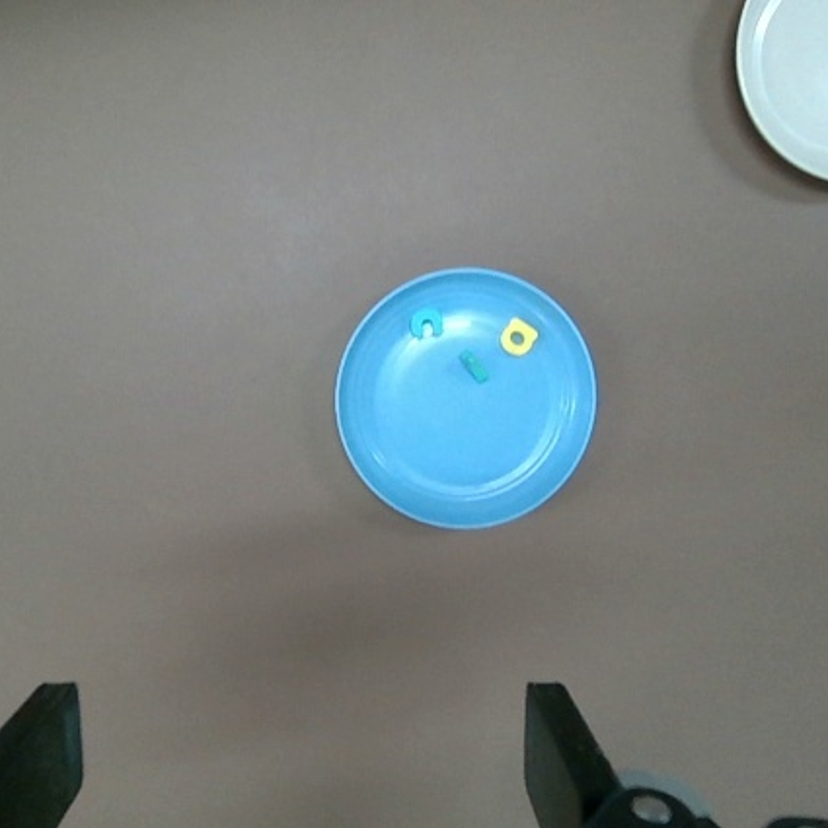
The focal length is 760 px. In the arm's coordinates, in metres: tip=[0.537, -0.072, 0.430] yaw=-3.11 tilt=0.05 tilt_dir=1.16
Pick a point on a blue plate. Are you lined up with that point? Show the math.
Blue plate: pixel (466, 404)
Spot straight below the gripper: (352, 421)
Gap right in the image ≈ 0.089 m
Gap up in the image ≈ 0.010 m
Image right, in the arm's axes = (cos(yaw), sin(yaw)) = (cos(-3.11), sin(-3.11)) = (-1.000, -0.032)
Image up, in the arm's axes = (-sin(yaw), cos(yaw)) = (0.032, -1.000)
Move = gap right · image right + gap up · image up = 0.089 · (-1.000, -0.032) + 0.010 · (0.032, -1.000) = (-0.089, -0.013) m
Target = tip + move = (0.537, -0.072) + (-0.089, -0.013) = (0.448, -0.085) m
Length of the move = √((-0.089)² + (-0.013)²) = 0.090 m
Lined up (within 0.02 m)? 0.090 ≥ 0.02, so no
